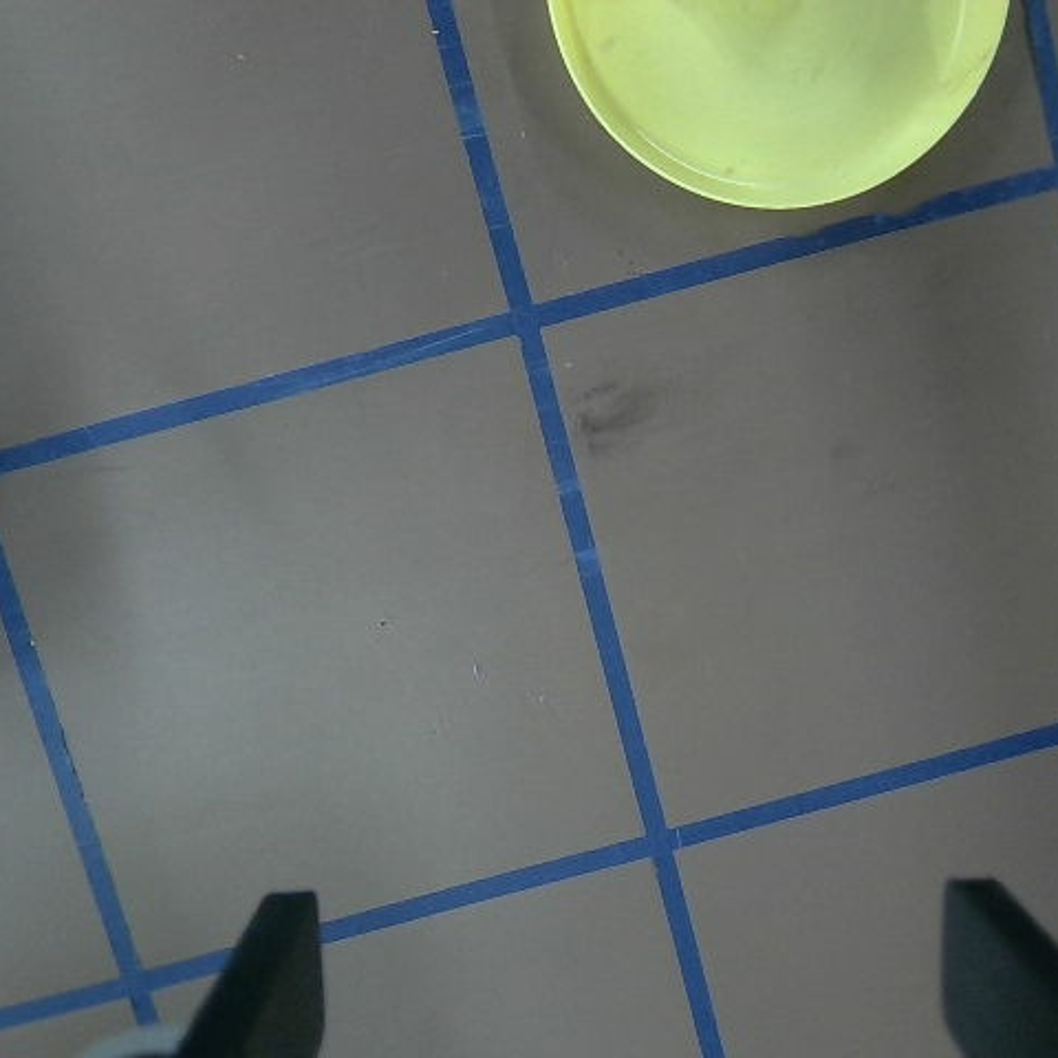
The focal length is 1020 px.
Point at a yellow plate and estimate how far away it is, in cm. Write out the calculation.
Pixel: (774, 104)
Edge pixels: (587, 103), (968, 103)
Size in pixels = 968 - 587 = 381 px
Actual size ≈ 15.3 cm
Depth = focal length × actual size / size in pixels = 1020 × 15.3 / 381 = 41.0 cm
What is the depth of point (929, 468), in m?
0.444
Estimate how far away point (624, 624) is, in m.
0.447
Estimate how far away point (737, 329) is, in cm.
43.3
